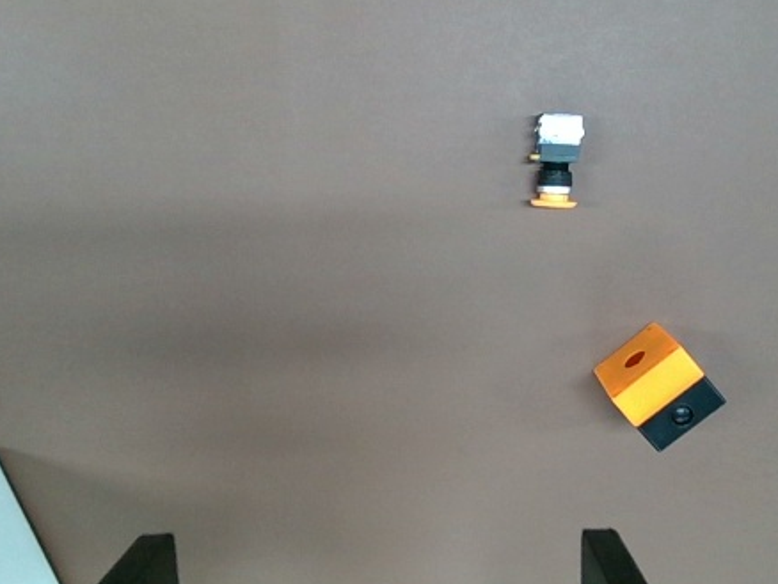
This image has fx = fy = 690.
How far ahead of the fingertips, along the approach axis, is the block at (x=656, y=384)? about 39.1 cm
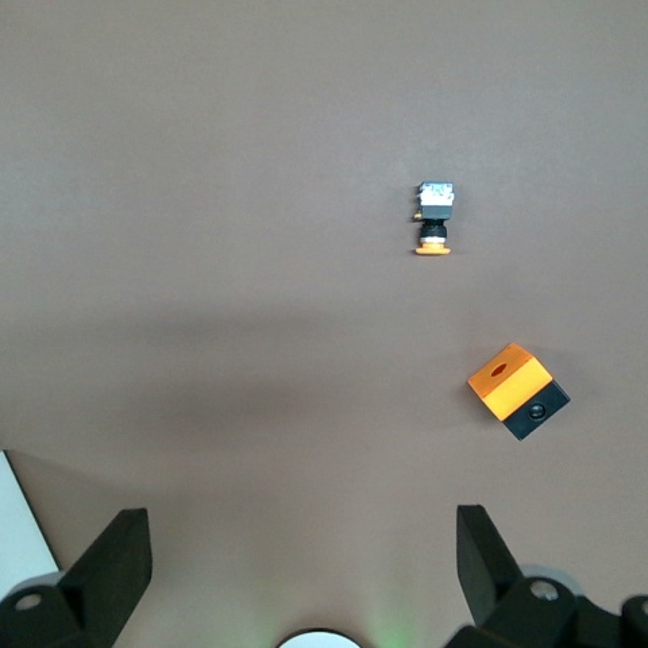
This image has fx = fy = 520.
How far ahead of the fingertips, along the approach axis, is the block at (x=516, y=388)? about 38.2 cm
